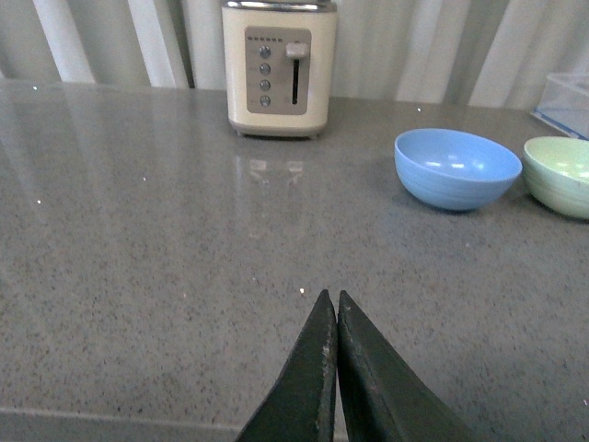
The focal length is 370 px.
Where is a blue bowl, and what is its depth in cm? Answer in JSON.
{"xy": [457, 168], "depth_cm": 44.9}
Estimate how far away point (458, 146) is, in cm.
44.9
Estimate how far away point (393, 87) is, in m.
0.75
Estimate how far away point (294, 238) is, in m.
0.35
